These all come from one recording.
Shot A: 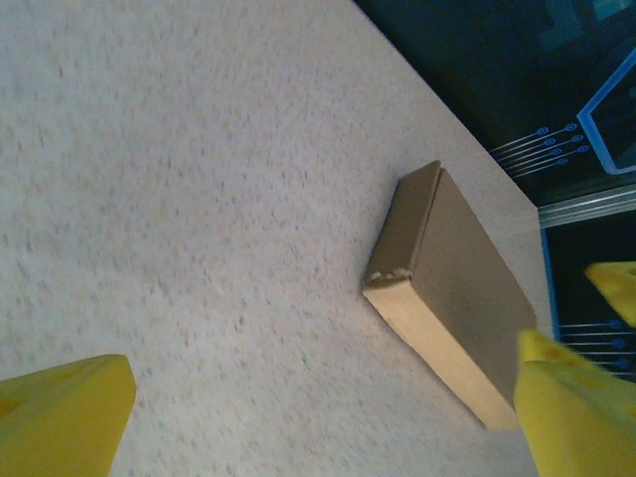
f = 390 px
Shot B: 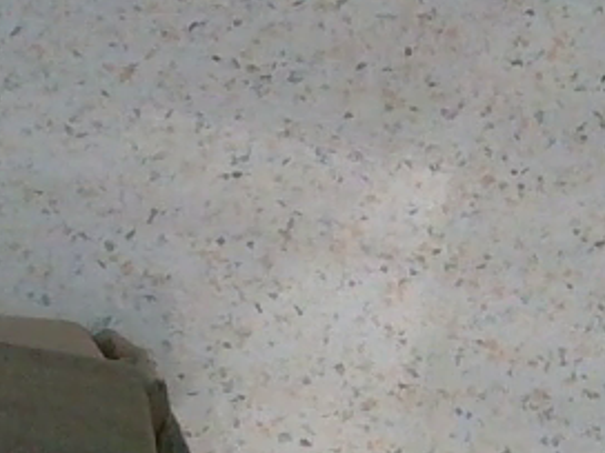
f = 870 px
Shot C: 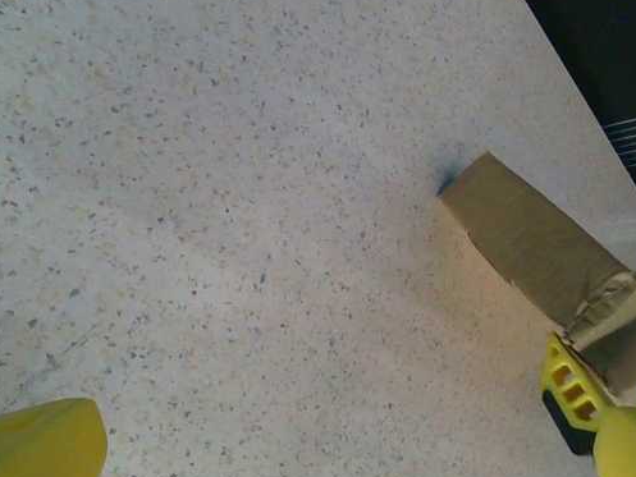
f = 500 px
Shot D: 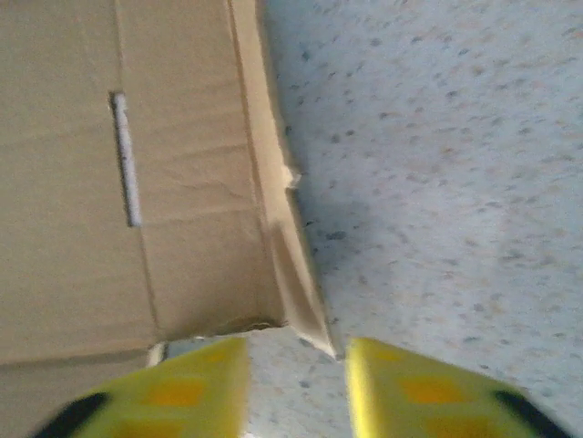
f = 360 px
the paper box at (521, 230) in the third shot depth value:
31.4 centimetres.
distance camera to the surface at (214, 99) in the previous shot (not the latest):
26.0 centimetres.
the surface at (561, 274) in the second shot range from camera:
28.1 centimetres.
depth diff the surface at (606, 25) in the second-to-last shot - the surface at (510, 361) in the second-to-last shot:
10.6 centimetres.
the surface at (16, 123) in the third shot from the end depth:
25.3 centimetres.
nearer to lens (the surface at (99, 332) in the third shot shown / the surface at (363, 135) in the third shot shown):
The surface at (99, 332) in the third shot shown.
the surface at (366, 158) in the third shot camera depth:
33.6 centimetres.
